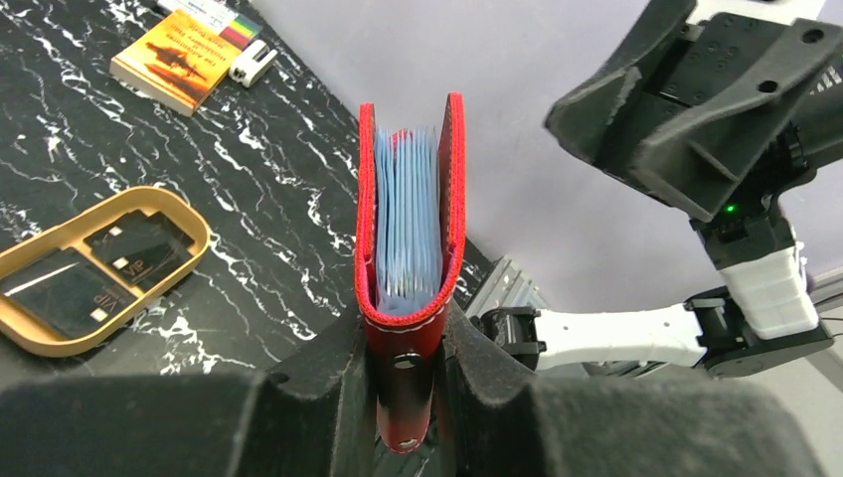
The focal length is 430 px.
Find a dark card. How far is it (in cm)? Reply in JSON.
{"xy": [60, 288], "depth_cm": 38.4}
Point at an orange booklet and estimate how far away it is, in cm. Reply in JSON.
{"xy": [174, 64], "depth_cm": 59.8}
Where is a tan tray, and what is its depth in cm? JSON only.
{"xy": [150, 199], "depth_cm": 47.3}
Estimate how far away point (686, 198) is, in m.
0.204
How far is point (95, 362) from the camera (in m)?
0.387
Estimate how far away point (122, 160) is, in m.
0.502
